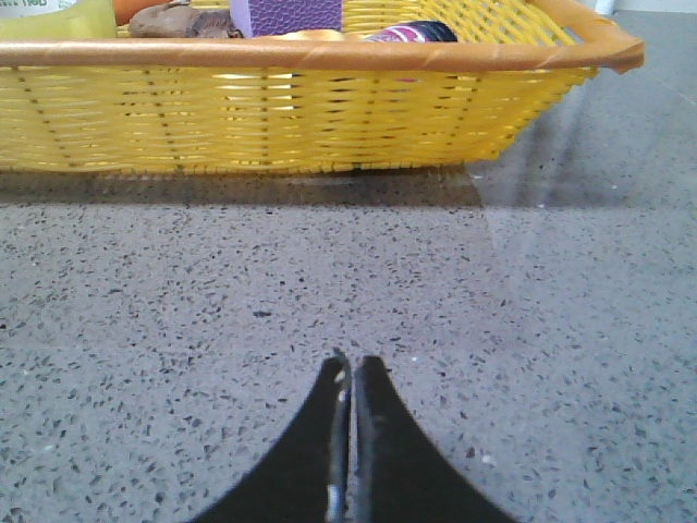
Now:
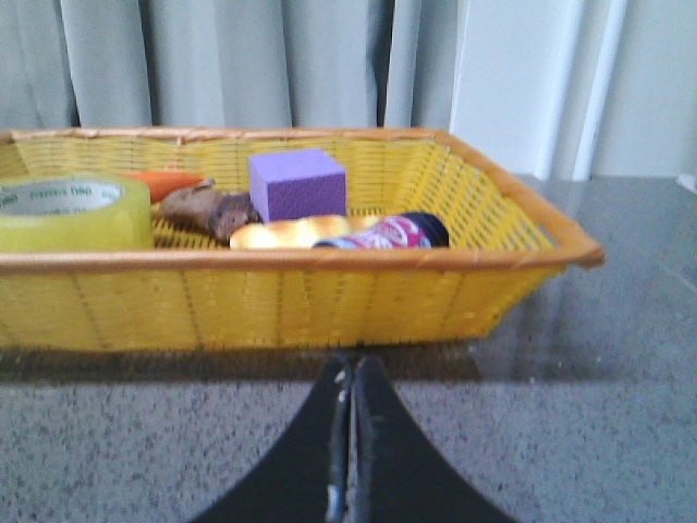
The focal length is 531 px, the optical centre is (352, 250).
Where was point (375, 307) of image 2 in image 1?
[373, 120]
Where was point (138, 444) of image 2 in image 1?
[115, 261]
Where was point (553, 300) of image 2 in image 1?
[568, 129]
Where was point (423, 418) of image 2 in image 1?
[423, 242]
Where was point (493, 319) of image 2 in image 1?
[506, 139]
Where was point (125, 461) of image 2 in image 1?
[102, 277]
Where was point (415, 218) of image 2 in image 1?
[422, 28]
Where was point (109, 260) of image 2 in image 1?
[57, 49]
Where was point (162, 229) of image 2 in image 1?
hidden
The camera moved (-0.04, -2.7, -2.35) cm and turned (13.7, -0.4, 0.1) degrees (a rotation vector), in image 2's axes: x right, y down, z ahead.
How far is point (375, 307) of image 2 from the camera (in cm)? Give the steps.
In image 1: (373, 120)
Lens distortion: small
Corrected for the turn = (373, 120) rotated by (-13.7, 0.4, -0.1) degrees = (376, 249)
Disparity in y = 249 - 307 = -58 px
Pixels from centre = 249 - 250 = -1 px
Depth = (focal length * move down - pixels from centre * move ahead) / disparity = (531 * (-2.7) - (-1) * (-2.35)) / (-58) = (-1433.7 - 2.35) / (-58) = -1436.05 / (-58) = 24.8 cm
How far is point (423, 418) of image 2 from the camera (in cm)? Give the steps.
In image 1: (423, 242)
Lens distortion: small
Corrected for the turn = (423, 242) rotated by (-13.7, 0.4, -0.1) degrees = (429, 371)
Disparity in y = 371 - 418 = -47 px
Pixels from centre = 371 - 250 = 121 px
Depth = (focal length * move down - pixels from centre * move ahead) / disparity = (531 * (-2.7) - 121 * (-2.35)) / (-47) = (-1433.7 - (-284.35)) / (-47) = -1149.35 / (-47) = 24.5 cm
